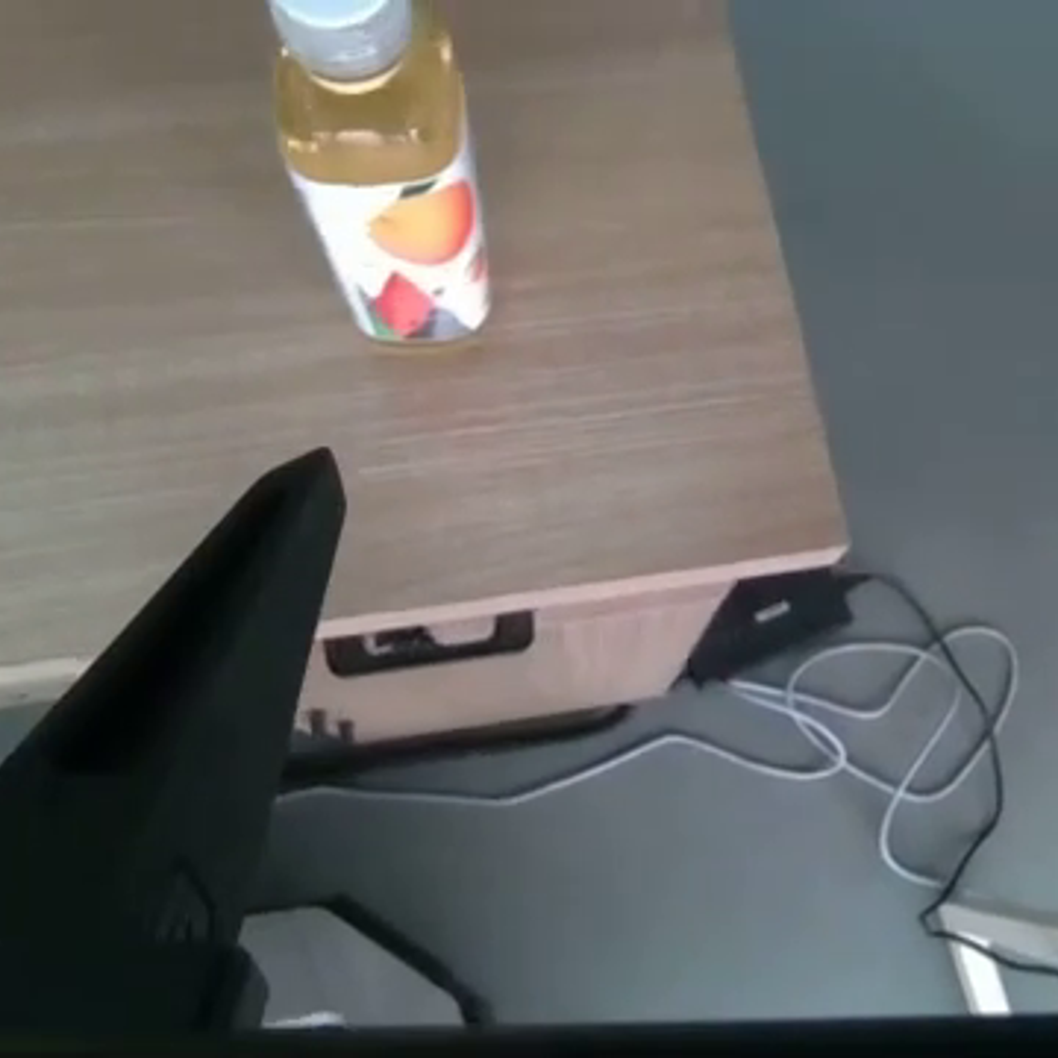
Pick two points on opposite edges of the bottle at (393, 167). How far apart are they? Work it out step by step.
Actual span ~ 5.9 cm
Opposite edges: (296, 180), (471, 157)
Span in pixels = sqrt((471 - 296)**2 + (180 - 157)**2) = 177 px
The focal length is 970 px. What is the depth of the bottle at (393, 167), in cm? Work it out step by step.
Depth = focal length * actual span / span in pixels = 970 * 5.9 / 177 = 32.3 cm
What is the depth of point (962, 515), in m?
1.248
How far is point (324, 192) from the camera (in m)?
0.328
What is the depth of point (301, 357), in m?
0.438
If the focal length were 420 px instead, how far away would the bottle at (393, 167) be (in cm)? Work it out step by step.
Depth = focal length * actual span / span in pixels = 420 * 5.9 / 177 = 14.0 cm
